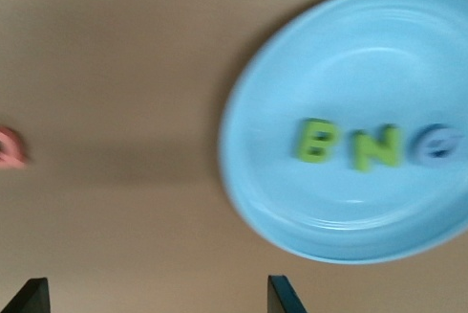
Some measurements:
To point the jaws dead-on at the blue plate at (x=372, y=42), how much should they move horizontally and vertically in the gripper frame, in cm? Answer: right by 13.2 centimeters / up by 11.8 centimeters
I need the approach-axis distance from the fingertips to the blue plate at (x=372, y=42). Use cm. Answer: 8.2 centimeters
